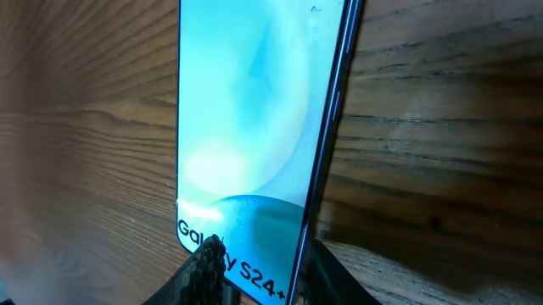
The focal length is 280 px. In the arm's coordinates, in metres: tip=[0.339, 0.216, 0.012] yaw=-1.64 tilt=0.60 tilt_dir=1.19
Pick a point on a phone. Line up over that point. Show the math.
Phone: at (266, 47)
Going straight down, the gripper lands at: (288, 234)
Offset right in the picture ~ -0.011 m
Offset up in the picture ~ 0.067 m
Picture right, in the arm's axes = (cos(yaw), sin(yaw)) = (cos(-1.64), sin(-1.64)) = (-0.069, -0.998)
Picture up, in the arm's axes = (-sin(yaw), cos(yaw)) = (0.998, -0.069)
Move = offset right * picture right + offset up * picture up = -0.011 * (-0.069, -0.998) + 0.067 * (0.998, -0.069) = (0.068, 0.006) m
Target = tip + move = (0.339, 0.216) + (0.068, 0.006) = (0.407, 0.222) m
Length of the move = sqrt(0.068**2 + 0.006**2) = 0.068 m
Lined up before moving (within 0.02 m)? 0.068 >= 0.02, so no
